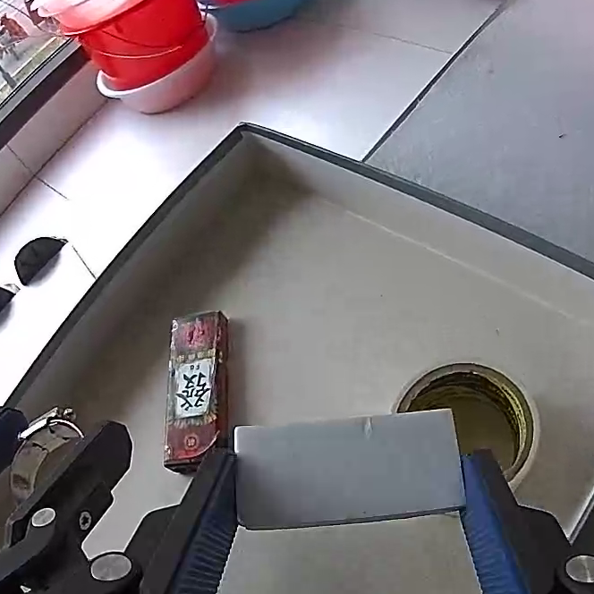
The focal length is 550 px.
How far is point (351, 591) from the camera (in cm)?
17.3
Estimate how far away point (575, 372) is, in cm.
19.5
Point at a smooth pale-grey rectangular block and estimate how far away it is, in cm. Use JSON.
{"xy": [352, 470], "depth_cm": 12.0}
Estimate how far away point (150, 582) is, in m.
0.073
